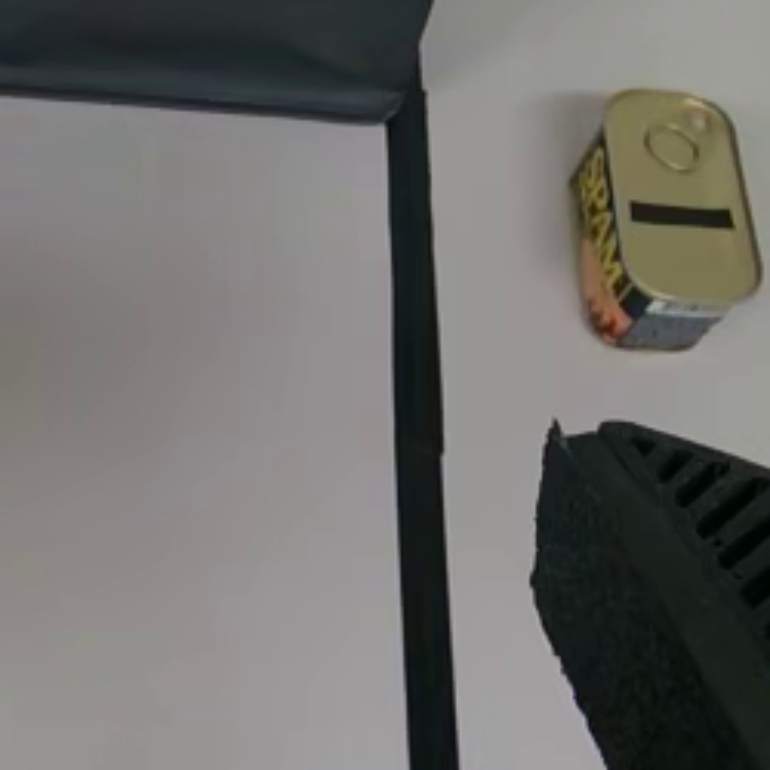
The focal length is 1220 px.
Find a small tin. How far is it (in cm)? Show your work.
Pixel: (672, 260)
Edge pixels: (655, 95), (676, 349)
Apparent size = √((676 − 655)² + (349 − 95)²) = 255 px
Actual size ≈ 10.6 cm
Distance from the camera = focal length × actual size ÷ apparent size = 1220 × 10.6 ÷ 255 = 50.7 cm
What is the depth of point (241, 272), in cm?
50.1
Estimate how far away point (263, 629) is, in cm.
43.8
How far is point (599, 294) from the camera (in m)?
0.490
